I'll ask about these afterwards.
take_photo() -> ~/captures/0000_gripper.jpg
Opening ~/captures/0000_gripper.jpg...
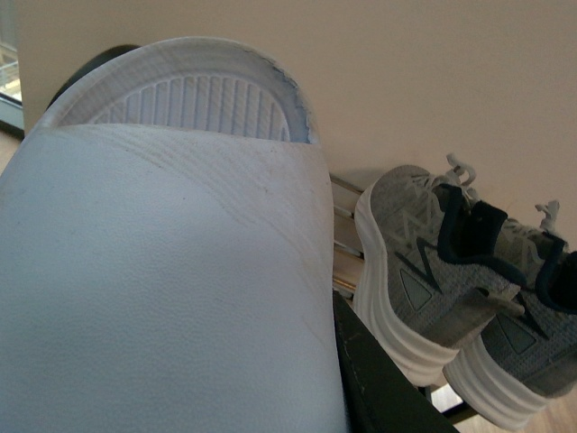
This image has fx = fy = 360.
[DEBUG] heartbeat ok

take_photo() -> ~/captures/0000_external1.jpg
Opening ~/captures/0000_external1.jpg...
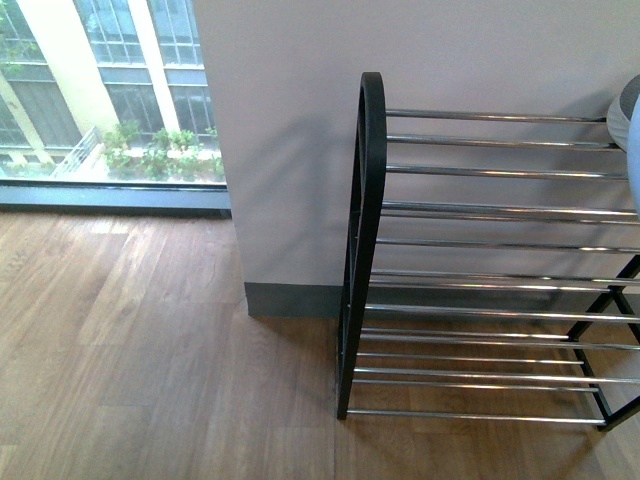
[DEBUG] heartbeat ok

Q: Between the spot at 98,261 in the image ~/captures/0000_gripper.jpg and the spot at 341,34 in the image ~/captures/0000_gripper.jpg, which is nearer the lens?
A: The spot at 98,261 in the image ~/captures/0000_gripper.jpg.
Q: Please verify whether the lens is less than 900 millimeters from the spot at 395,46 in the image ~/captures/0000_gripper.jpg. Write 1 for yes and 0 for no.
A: 1
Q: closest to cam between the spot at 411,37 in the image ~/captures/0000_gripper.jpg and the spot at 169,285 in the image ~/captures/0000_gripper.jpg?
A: The spot at 169,285 in the image ~/captures/0000_gripper.jpg.
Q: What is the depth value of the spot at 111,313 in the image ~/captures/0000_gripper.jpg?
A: 62 millimeters.
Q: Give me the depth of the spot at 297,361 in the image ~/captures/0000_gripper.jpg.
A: 66 millimeters.
